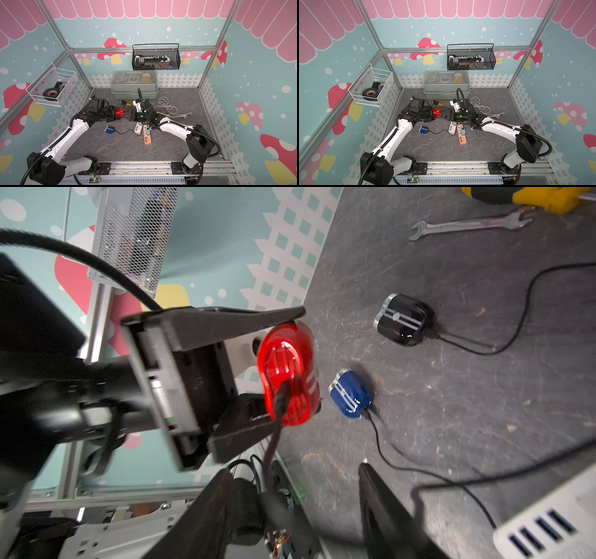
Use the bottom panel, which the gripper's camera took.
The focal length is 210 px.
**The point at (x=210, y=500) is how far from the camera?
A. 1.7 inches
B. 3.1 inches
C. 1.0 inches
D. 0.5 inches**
B. 3.1 inches

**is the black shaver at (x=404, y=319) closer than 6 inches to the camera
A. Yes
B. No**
B. No

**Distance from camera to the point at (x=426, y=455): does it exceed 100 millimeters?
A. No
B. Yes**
B. Yes

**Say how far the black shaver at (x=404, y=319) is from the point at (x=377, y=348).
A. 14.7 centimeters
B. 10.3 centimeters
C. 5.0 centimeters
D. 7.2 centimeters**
D. 7.2 centimeters

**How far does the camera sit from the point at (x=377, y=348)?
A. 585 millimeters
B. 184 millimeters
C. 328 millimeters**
C. 328 millimeters

